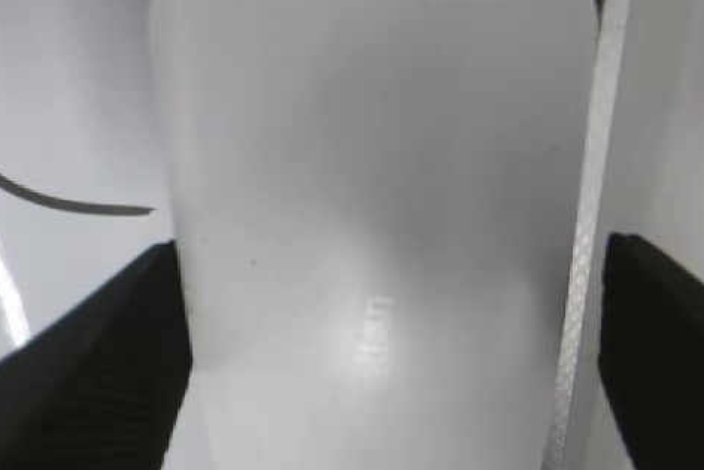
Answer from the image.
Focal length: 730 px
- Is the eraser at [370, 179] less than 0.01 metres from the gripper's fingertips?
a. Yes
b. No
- b
